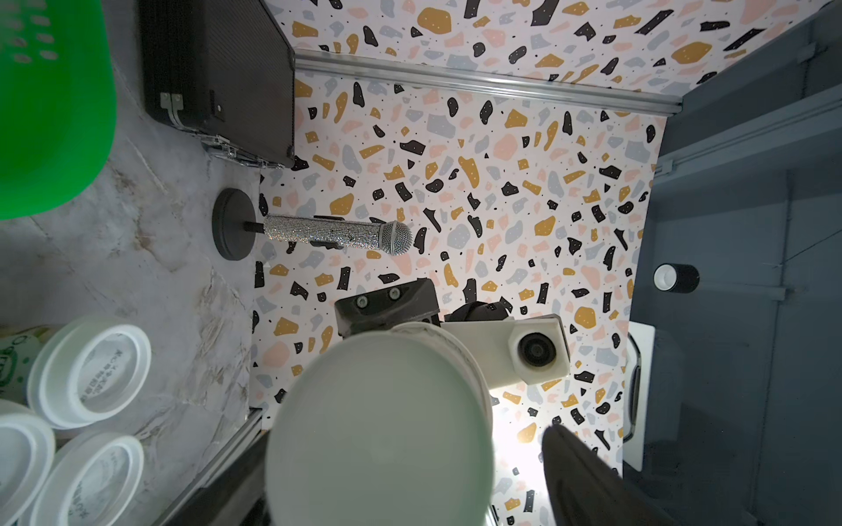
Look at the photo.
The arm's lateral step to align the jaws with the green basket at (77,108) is 18.9 centimeters left.
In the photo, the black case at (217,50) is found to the left of the gripper.
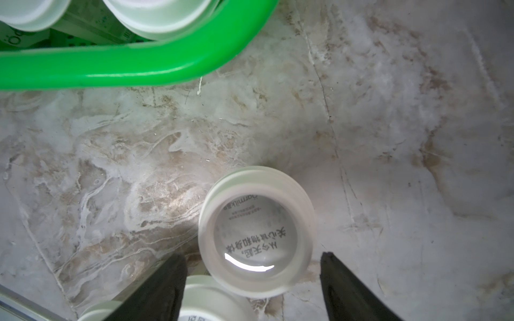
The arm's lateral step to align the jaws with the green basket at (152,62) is 4.3 centimeters left.
